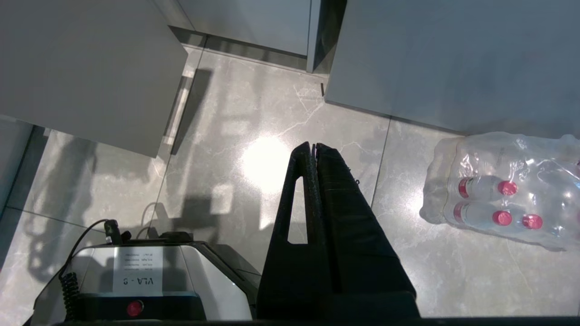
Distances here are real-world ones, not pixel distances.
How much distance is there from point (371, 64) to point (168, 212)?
0.66 meters

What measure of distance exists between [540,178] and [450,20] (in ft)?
1.48

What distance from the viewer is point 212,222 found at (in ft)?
2.70

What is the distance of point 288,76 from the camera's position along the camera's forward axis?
2.802 feet

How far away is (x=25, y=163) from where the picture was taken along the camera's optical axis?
84.7 centimetres

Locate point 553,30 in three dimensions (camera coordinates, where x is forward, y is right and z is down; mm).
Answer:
(379, 350, -177)

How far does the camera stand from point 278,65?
2.816 feet

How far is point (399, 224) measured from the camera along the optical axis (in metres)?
0.80

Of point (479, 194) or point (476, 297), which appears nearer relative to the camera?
point (479, 194)

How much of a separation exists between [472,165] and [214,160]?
689mm

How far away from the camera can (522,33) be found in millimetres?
397

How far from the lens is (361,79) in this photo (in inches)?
25.35

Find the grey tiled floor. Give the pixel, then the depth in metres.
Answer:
[235, 136], 0.843 metres

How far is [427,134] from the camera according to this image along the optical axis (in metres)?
0.82

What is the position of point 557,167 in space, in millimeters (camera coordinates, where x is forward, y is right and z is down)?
(619, 580, 8)

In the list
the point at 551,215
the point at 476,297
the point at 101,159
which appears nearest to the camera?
the point at 551,215

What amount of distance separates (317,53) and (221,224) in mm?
536

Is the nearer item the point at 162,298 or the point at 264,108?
the point at 162,298
